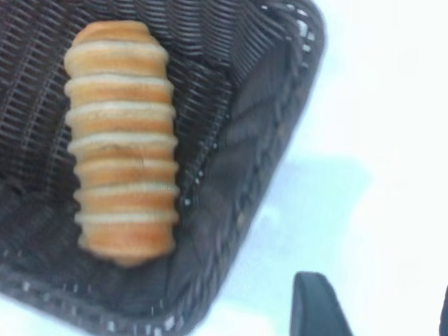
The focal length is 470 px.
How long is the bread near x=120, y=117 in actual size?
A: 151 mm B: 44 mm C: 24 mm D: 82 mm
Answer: A
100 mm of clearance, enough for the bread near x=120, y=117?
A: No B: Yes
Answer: B
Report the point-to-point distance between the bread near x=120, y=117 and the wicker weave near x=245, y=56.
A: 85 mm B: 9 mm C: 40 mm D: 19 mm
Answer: A
